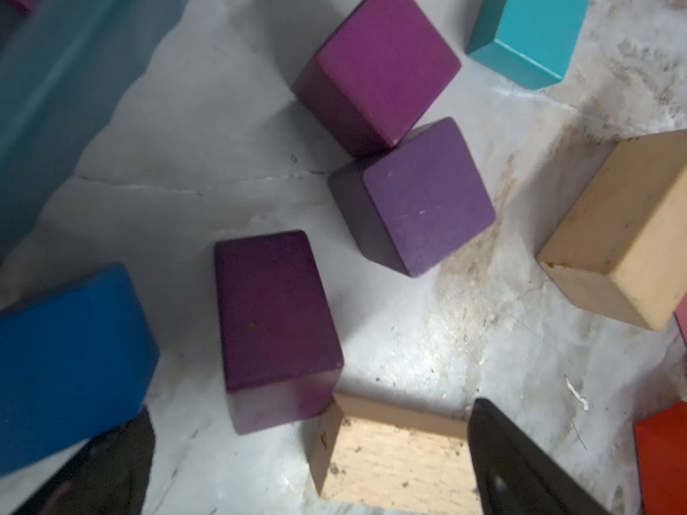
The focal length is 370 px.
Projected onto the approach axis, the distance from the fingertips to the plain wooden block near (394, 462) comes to 0.005 m.
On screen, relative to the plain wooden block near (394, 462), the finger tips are higher.
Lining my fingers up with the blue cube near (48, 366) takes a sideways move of 0.055 m left.
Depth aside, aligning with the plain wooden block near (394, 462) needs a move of 0.026 m right and 0.027 m down.
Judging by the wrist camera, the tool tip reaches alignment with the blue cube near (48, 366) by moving up.
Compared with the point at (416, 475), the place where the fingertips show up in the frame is higher.
